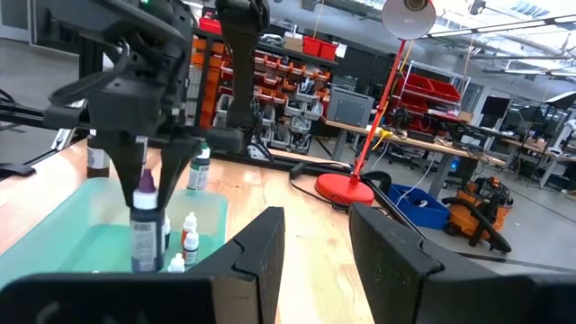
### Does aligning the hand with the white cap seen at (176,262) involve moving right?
Nope.

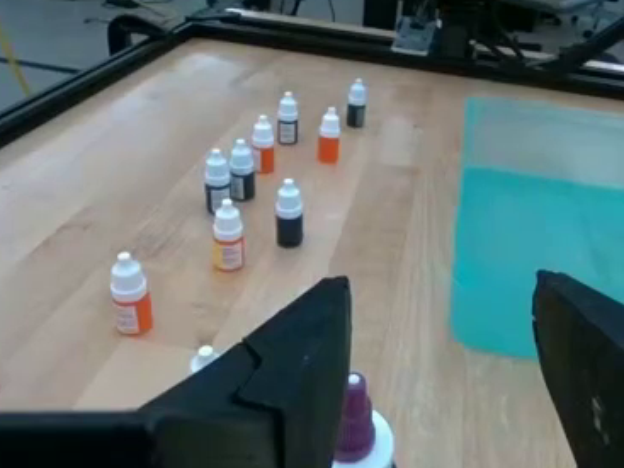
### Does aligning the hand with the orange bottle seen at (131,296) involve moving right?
Nope.

